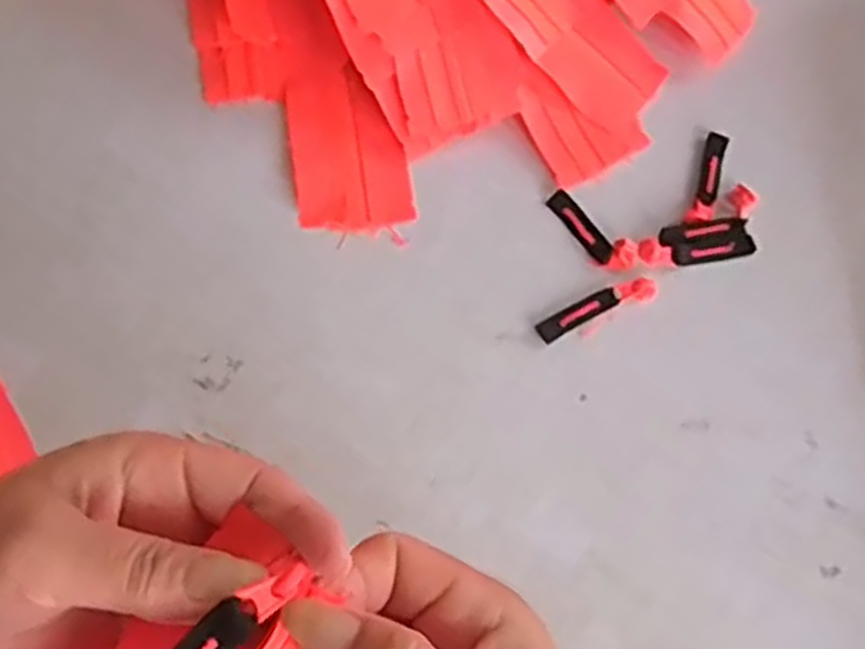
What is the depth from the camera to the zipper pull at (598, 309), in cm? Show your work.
Edge pixels: (536, 334), (654, 281)
True size across the view: about 6.7 cm
Apparent size = sqrt((654 - 536)^2 + (334 - 281)^2) = 129 px
Focal length: about 890 px
Depth = focal length * true size / apparent size = 890 * 6.7 / 129 = 46.2 cm
